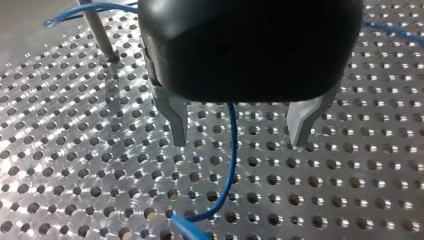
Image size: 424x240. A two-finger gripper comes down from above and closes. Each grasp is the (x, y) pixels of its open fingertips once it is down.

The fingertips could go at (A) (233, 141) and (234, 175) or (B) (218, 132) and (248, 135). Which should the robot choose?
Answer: B

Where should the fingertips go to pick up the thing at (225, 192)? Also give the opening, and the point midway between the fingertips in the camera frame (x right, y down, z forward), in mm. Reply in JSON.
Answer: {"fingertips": [[216, 157], [252, 162]], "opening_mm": 26, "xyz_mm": [14, 22, 221]}

